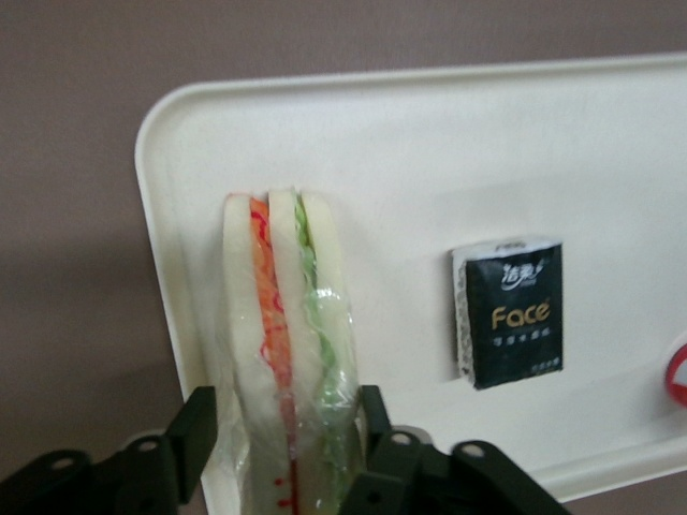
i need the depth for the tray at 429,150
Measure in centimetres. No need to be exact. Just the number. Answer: 22
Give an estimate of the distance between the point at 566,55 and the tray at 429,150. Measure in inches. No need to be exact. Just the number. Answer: 4
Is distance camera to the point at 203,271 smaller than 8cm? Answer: No.
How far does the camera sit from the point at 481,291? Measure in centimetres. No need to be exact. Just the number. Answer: 21
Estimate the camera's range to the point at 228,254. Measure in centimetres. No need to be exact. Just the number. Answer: 16
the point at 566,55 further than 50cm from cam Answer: No.
